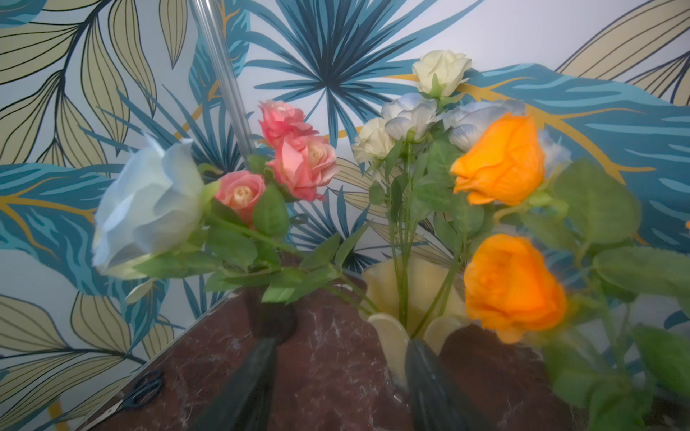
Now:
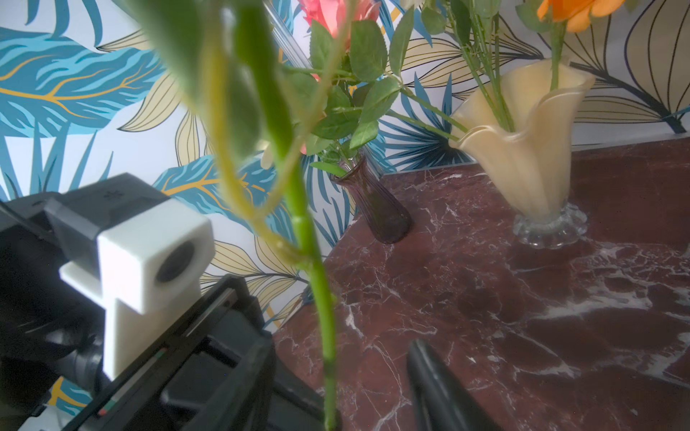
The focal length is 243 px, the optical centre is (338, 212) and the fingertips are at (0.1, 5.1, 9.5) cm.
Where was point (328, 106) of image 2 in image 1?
[254, 261]
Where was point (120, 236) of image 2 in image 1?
out of view
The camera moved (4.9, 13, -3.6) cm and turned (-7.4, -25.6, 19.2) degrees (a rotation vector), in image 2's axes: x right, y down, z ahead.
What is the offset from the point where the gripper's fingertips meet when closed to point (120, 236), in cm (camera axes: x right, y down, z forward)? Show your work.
Same point in image 1: out of view, so can't triangulate
Estimated depth ≈ 8.3 cm
Right of the camera = (x − centre x) × depth / focal length = (120 − 338) × 8.3 / 243 = -7.4 cm
Down from the camera = (y − centre y) × depth / focal length = (236 − 212) × 8.3 / 243 = 0.8 cm
From the fingertips = (right, down, depth) − fingertips = (-7.4, 0.8, 8.3) − (0.1, 5.1, 9.5) = (-7.5, -4.3, -1.2) cm
Is that point where the fingertips would close? no
